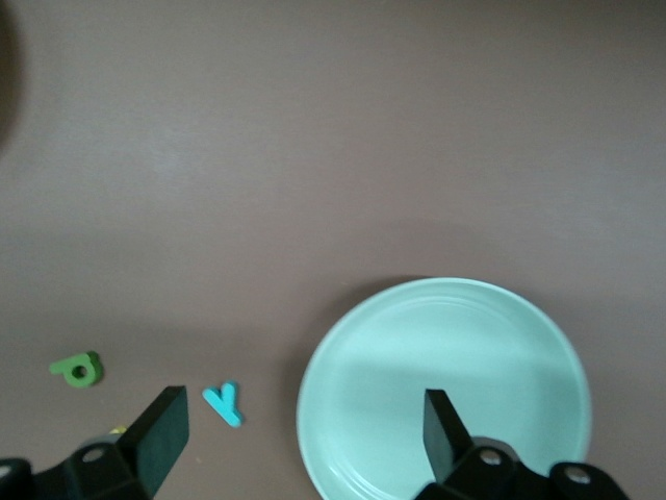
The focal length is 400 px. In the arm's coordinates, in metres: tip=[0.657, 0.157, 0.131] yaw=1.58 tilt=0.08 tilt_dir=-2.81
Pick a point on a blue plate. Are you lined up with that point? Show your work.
Blue plate: pixel (465, 338)
Where the gripper would land: (324, 325)
Error right in the image ≈ 0.101 m
Error up in the image ≈ -0.008 m
Image right, in the arm's axes = (cos(yaw), sin(yaw)) = (cos(1.58), sin(1.58)) = (-0.009, 1.000)
Image up, in the arm's axes = (-sin(yaw), cos(yaw)) = (-1.000, -0.009)
Move = error right · image right + error up · image up = 0.101 · (-0.009, 1.000) + (-0.008) · (-1.000, -0.009) = (0.007, 0.101) m
Target = tip + move = (0.657, 0.157) + (0.007, 0.101) = (0.664, 0.258) m
Length of the move = √(0.007² + 0.101²) = 0.101 m
Lined up (within 0.02 m)? 0.101 ≥ 0.02, so no
